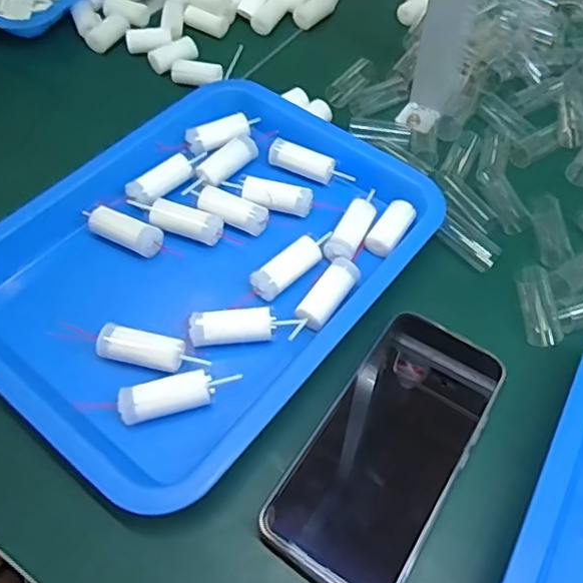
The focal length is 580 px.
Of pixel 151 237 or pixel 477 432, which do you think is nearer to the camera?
pixel 477 432

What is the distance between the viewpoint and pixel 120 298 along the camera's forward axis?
1.287ft

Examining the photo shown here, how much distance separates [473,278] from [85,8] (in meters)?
0.44

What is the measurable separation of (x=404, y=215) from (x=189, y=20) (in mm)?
304

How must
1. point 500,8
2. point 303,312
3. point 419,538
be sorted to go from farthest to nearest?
point 500,8 > point 303,312 > point 419,538

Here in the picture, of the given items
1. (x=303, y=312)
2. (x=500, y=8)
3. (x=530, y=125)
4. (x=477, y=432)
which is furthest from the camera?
(x=500, y=8)

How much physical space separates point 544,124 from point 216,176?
0.881ft

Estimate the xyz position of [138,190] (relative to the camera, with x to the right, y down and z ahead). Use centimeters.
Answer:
(-10.7, -7.2, 41.1)

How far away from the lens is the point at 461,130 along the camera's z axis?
44.8 cm

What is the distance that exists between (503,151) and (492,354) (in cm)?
17.9

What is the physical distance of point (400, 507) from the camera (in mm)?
297

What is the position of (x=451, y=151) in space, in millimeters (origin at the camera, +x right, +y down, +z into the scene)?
(125, -109, 441)

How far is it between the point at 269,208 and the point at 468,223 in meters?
0.14

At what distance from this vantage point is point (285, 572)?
29.0cm

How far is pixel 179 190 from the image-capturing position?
41.9 centimetres

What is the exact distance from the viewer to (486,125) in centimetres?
45.3

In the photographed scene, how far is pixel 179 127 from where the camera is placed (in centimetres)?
43.9

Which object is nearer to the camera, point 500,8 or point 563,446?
point 563,446

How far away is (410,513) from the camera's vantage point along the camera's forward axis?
296mm

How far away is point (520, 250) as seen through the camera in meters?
0.39

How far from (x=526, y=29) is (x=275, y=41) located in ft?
0.77

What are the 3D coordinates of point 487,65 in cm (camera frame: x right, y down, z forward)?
(17.5, -20.1, 49.9)

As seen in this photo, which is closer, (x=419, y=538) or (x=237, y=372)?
(x=419, y=538)
